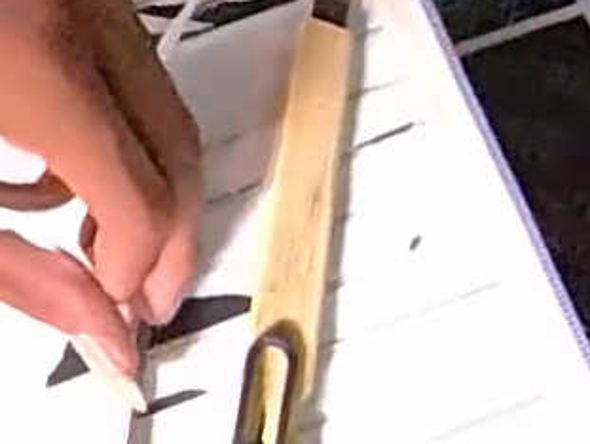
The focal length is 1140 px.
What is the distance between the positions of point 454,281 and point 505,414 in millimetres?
36

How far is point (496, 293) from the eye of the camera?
30.6 cm

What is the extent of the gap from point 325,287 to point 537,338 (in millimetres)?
57

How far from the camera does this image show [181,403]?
0.301 m

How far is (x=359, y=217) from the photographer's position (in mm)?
310

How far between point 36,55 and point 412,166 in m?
0.118

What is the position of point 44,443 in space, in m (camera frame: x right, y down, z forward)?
(-0.065, 0.057, 0.298)

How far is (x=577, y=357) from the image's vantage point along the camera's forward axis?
12.01 inches

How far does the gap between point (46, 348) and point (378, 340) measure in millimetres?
88

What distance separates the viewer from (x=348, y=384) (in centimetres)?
30.4

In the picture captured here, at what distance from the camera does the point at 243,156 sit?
0.312 m

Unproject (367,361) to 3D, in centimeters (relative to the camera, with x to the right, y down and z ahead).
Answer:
(1.9, 3.7, 30.5)

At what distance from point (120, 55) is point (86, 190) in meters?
0.030

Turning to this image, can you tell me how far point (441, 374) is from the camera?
0.999 ft

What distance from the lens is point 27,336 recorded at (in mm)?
302

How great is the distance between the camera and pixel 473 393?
304 mm

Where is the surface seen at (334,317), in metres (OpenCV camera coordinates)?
(0.011, 0.025, 0.307)
